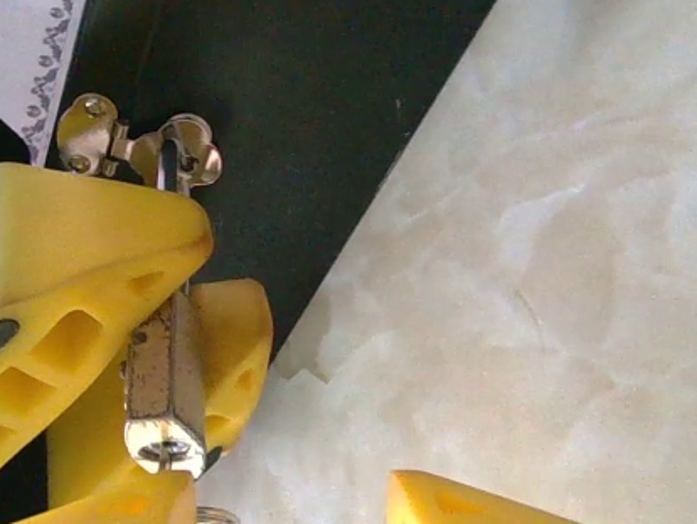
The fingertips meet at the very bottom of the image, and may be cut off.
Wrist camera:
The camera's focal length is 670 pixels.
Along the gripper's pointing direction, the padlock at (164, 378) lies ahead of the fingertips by 2.1 centimeters.
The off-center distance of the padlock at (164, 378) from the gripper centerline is 2.1 centimeters left.
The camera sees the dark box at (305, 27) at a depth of 14.7 centimeters.
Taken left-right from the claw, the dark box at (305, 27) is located 0.4 centimeters right.
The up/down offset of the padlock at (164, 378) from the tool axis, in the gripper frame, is 0.6 centimeters up.
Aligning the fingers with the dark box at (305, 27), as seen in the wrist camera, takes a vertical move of 5.3 centimeters up.
